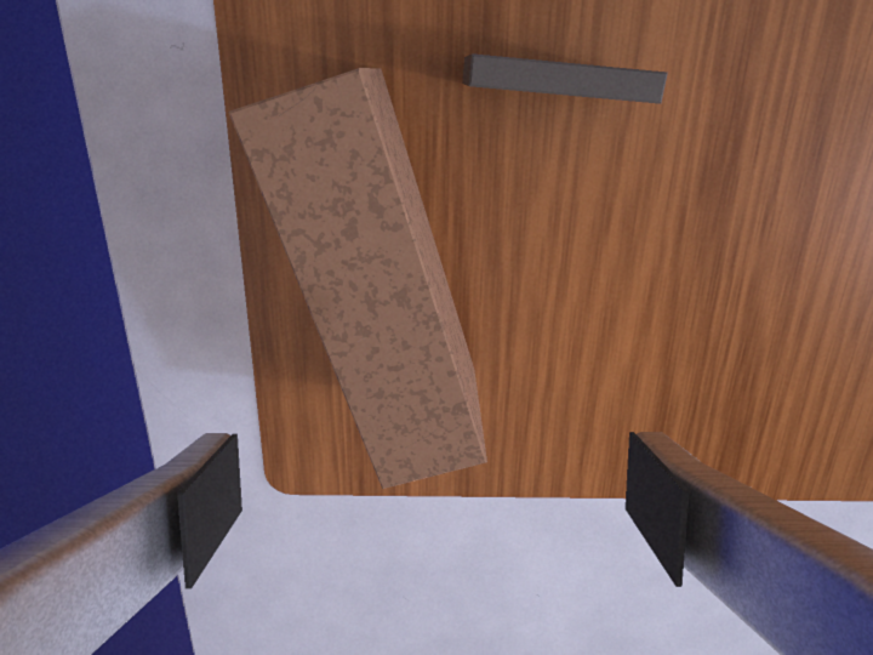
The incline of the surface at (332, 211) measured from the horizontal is 0°.
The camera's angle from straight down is 23°.
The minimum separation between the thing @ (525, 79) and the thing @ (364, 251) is 3.3 cm.
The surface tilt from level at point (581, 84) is 0°.
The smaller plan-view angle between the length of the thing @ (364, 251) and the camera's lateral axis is 73°.
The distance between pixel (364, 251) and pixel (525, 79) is 8.8 cm.
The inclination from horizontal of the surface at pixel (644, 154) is 0°.
